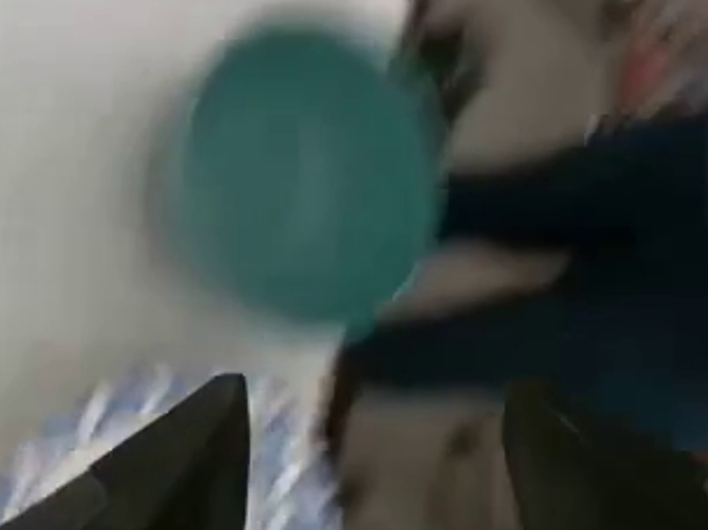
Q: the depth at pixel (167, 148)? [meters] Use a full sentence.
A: Along the camera's viewing axis, pixel (167, 148) is 0.393 meters out.
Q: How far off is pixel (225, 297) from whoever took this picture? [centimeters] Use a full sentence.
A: The depth of pixel (225, 297) is 42.4 centimeters.
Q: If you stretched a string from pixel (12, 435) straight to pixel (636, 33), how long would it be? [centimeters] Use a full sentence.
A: The segment joining pixel (12, 435) and pixel (636, 33) has a length of 185.7 centimeters.
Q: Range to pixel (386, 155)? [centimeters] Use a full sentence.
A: In camera coordinates, pixel (386, 155) has a depth of 45.0 centimeters.
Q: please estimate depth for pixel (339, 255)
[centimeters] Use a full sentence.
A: In camera coordinates, pixel (339, 255) has a depth of 45.6 centimeters.
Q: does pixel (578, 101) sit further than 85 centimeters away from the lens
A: yep
